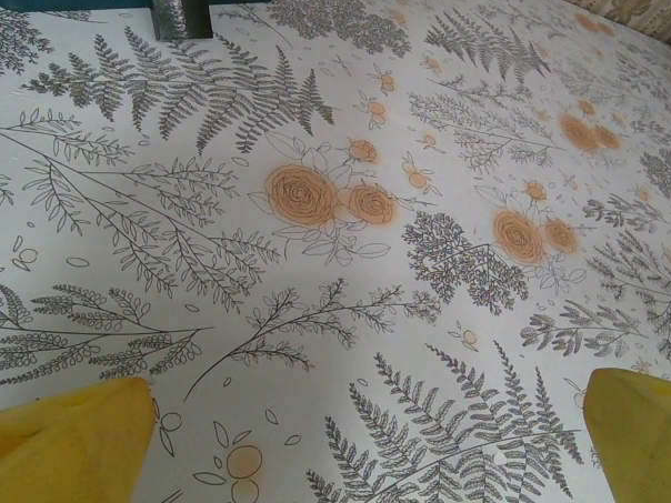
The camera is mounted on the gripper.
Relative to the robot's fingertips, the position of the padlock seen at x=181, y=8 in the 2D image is higher.
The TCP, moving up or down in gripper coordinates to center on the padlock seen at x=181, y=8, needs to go 82 millimetres up.
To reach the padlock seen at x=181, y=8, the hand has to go left.
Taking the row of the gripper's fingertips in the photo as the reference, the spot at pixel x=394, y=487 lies below it.
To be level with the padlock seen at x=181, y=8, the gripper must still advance 201 millimetres.
